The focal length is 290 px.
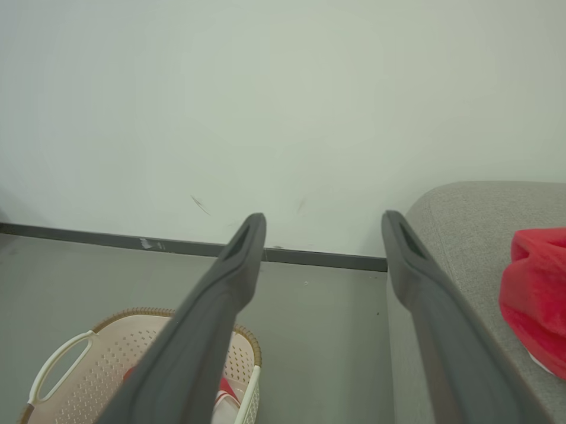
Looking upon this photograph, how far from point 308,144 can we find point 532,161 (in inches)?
16.42

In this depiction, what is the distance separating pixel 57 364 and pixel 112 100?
56.4 centimetres

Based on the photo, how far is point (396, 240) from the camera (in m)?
0.09

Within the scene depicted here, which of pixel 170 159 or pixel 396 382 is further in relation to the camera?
pixel 170 159

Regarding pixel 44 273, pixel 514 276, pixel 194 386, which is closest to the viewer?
pixel 194 386

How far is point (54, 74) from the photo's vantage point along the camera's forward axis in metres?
0.63

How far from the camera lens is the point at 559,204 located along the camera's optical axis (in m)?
0.33

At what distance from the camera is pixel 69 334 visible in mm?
689

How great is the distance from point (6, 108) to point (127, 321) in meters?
0.59

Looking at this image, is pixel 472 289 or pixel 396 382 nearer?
pixel 472 289

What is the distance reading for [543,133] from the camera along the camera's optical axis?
46.7cm

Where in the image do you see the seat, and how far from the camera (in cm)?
(462, 212), 35.7 cm

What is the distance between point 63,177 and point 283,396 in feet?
2.48

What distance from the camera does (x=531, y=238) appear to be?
190 mm

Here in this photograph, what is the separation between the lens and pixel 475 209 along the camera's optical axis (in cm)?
35.3

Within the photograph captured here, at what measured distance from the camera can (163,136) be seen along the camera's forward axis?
2.142ft

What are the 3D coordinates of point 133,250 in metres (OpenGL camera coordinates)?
(-0.455, -0.118, -0.919)

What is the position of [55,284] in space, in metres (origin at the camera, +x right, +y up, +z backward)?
(-0.635, -0.203, -0.835)
